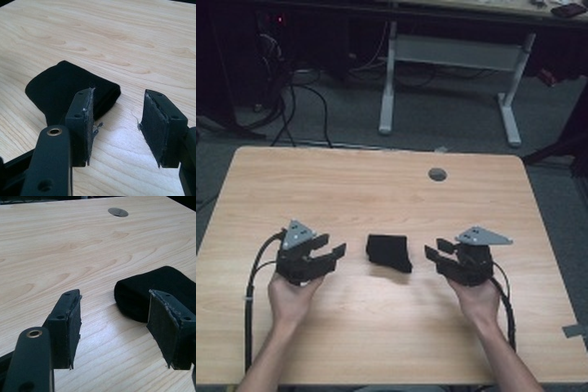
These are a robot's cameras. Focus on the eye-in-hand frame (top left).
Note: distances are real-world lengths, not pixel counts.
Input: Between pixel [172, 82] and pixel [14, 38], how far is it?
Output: 31.6 centimetres.
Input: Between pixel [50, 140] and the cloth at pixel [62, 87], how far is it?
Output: 13.3 centimetres.
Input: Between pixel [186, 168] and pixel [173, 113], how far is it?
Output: 2.2 centimetres.
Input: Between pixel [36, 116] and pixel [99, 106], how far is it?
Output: 9.0 centimetres.
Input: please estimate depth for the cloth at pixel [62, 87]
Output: 19.2 centimetres.
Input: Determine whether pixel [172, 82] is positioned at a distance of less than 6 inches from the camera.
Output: No.
